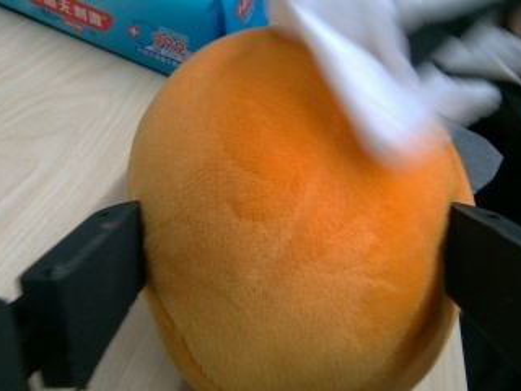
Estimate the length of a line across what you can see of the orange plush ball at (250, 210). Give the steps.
Physical size ≈ 7.8 cm
Endpoints: (142, 210), (446, 210)
Apparent size = 446 - 142 = 304 px
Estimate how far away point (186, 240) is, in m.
0.083
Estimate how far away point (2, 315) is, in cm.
5.5
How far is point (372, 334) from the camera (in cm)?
7.7
